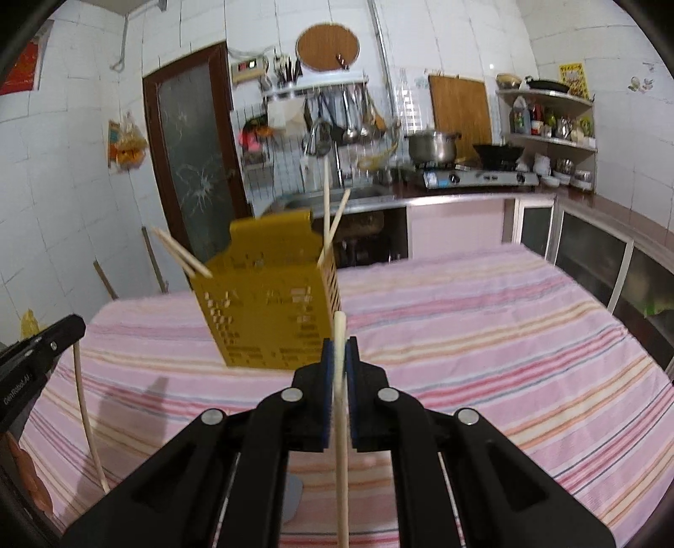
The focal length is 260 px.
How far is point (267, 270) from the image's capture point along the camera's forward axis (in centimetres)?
23.7

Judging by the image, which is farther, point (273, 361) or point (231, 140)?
point (231, 140)

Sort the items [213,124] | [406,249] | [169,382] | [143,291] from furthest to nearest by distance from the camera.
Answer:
[143,291] → [213,124] → [406,249] → [169,382]

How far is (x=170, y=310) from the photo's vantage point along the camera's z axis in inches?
17.27

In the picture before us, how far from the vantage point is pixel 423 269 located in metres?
0.435

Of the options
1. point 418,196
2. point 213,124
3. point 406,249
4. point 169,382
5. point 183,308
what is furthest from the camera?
point 213,124

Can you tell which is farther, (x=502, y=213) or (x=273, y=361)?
(x=502, y=213)

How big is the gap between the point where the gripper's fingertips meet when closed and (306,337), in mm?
141

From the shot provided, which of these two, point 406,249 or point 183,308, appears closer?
point 183,308

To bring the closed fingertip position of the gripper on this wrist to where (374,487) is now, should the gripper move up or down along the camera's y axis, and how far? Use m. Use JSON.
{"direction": "down", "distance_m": 0.131}

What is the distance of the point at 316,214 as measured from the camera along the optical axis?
98.3 centimetres

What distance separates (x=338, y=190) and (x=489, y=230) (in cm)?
82.6

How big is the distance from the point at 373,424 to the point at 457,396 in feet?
0.663

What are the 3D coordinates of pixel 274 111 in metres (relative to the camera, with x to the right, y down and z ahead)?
(-0.328, -0.859, 1.127)

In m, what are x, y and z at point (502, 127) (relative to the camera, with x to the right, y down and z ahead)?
(1.145, -1.039, 1.318)

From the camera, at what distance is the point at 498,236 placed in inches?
45.38

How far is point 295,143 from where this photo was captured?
135.2cm

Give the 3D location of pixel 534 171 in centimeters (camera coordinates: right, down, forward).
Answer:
(138.0, -73.8, 132.0)

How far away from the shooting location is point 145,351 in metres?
0.332

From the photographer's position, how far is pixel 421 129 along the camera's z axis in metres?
1.335

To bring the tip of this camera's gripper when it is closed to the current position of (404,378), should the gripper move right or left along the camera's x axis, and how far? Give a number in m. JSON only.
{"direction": "right", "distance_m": 0.069}

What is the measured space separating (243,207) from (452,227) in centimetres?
121.8

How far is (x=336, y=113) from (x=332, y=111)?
0.078 feet

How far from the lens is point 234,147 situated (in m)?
1.344

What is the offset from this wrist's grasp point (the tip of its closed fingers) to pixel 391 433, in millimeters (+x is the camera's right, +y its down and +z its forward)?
(14, 7, -68)

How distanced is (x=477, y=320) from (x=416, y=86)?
1.550 metres

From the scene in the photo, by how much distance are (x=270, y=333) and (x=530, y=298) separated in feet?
1.216
